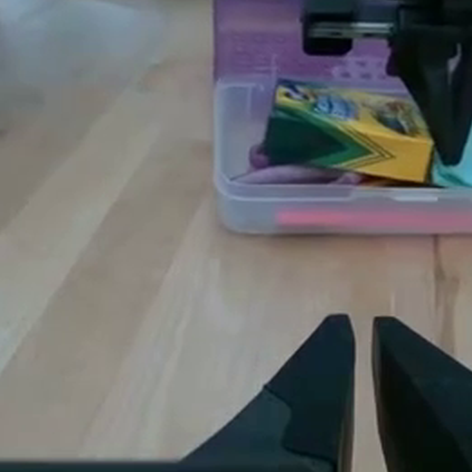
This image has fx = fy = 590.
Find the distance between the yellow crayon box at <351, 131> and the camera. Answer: 34.2 cm
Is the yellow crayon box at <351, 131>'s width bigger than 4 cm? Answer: Yes
